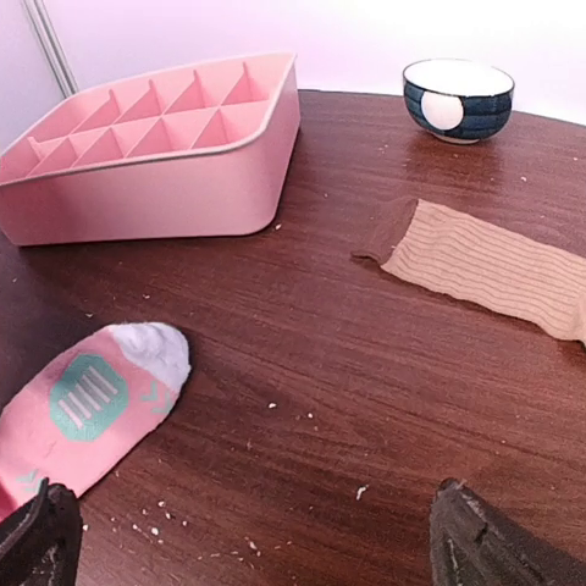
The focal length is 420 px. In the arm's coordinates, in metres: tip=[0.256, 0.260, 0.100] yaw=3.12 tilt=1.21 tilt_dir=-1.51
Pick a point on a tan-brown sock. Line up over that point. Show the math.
Tan-brown sock: at (434, 247)
Where the gripper would land: (299, 559)
Error right in the picture ~ 0.110 m
Error up in the picture ~ 0.178 m
Picture right, in the arm's axes = (cos(yaw), sin(yaw)) = (cos(3.12), sin(3.12)) = (-1.000, 0.022)
Picture up, in the arm's axes = (-sin(yaw), cos(yaw)) = (-0.022, -1.000)
Move = error right * picture right + error up * picture up = 0.110 * (-1.000, 0.022) + 0.178 * (-0.022, -1.000) = (-0.114, -0.176) m
Goal = tip + move = (0.256, 0.260) + (-0.114, -0.176) = (0.142, 0.084) m
Length of the move = sqrt((-0.114)**2 + (-0.176)**2) = 0.210 m
Lined up before moving (within 0.02 m)? 0.210 >= 0.02, so no
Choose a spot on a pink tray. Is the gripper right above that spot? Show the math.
Pink tray: at (155, 182)
Where the gripper would land: (299, 559)
Error right in the picture ~ -0.072 m
Error up in the picture ~ 0.228 m
Picture right, in the arm's axes = (cos(yaw), sin(yaw)) = (cos(3.12), sin(3.12)) = (-1.000, 0.022)
Picture up, in the arm's axes = (-sin(yaw), cos(yaw)) = (-0.022, -1.000)
Move = error right * picture right + error up * picture up = -0.072 * (-1.000, 0.022) + 0.228 * (-0.022, -1.000) = (0.067, -0.230) m
Goal = tip + move = (0.256, 0.260) + (0.067, -0.230) = (0.323, 0.030) m
Length of the move = sqrt(0.067**2 + (-0.230)**2) = 0.240 m
Lined up (within 0.02 m)? 0.240 >= 0.02, so no
